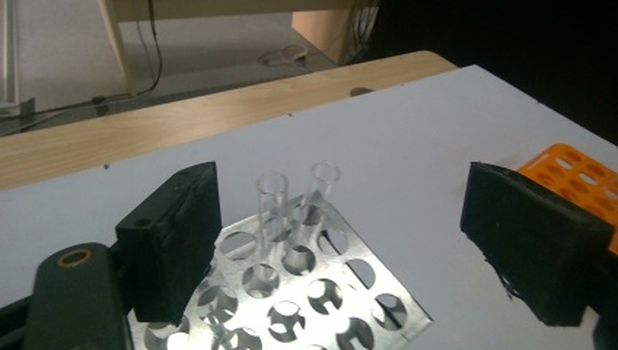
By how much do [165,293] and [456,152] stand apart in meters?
0.38

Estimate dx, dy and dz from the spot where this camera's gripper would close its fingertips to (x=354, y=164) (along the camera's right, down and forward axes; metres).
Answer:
(0.040, -0.014, 0.231)

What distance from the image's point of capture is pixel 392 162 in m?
0.35

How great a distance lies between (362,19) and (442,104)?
144.3cm

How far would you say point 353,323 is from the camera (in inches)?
6.02

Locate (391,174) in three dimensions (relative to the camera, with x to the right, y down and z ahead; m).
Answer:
(0.088, -0.001, 0.339)

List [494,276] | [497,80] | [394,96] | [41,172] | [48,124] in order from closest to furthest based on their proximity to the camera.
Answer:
[494,276], [41,172], [394,96], [497,80], [48,124]

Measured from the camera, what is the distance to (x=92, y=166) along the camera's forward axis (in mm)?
312

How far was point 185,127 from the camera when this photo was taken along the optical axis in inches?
14.68

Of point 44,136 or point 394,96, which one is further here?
point 394,96

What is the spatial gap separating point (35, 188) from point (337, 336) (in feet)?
0.91

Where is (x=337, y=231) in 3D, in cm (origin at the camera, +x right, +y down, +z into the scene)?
(1.7, 3.4, 19.1)

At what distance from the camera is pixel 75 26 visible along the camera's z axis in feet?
6.08

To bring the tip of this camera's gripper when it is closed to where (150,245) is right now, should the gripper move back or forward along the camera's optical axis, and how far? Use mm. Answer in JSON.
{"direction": "back", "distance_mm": 48}

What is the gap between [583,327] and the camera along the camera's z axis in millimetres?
250

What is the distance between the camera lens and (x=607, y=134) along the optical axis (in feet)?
2.90

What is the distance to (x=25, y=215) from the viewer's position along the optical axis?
245mm

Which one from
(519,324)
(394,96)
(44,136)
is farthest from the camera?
(394,96)

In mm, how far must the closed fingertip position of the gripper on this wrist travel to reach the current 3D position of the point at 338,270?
78

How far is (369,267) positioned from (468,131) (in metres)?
0.32

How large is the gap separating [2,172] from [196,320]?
28.6 cm

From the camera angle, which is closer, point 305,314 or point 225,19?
point 305,314

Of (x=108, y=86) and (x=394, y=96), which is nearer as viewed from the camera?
(x=394, y=96)

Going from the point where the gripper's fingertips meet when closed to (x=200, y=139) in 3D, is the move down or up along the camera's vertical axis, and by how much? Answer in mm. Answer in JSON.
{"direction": "up", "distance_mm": 40}

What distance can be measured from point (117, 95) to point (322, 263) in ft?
5.36

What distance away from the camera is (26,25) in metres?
1.79

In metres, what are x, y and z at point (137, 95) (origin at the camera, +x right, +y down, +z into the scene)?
(-0.803, -0.374, 1.476)
